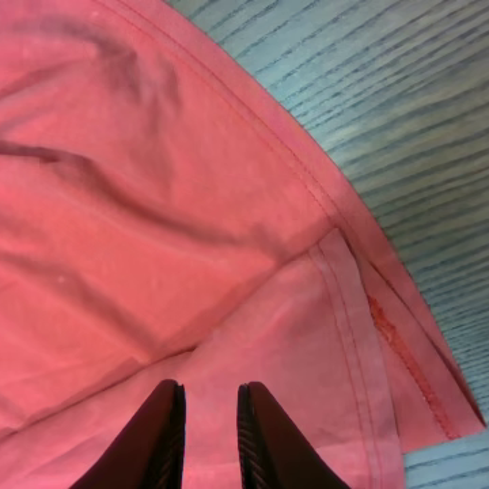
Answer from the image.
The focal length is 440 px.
Question: Does the end effector have to travel left to line up with the red cloth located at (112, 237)? Reply YES or NO.
Answer: YES

Question: After going 20 cm forward, am I still short of the red cloth? Reply YES or NO.
Answer: NO

